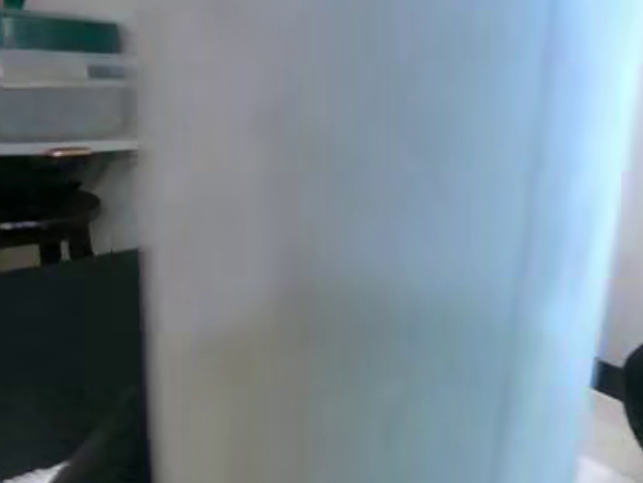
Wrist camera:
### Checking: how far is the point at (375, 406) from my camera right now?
Its depth is about 60 millimetres.

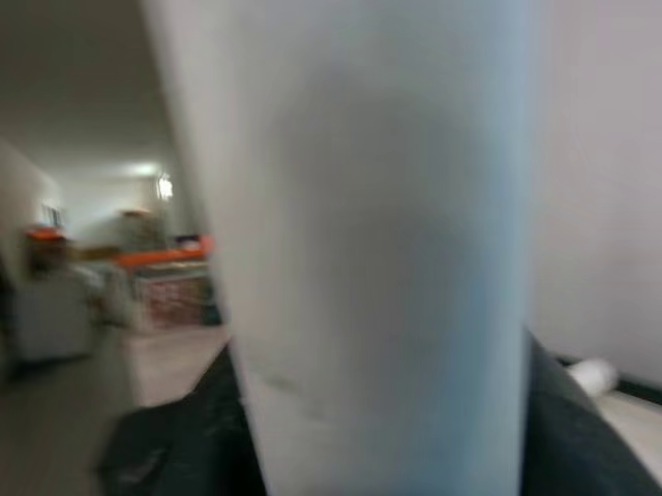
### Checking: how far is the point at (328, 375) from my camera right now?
Its depth is about 61 millimetres.

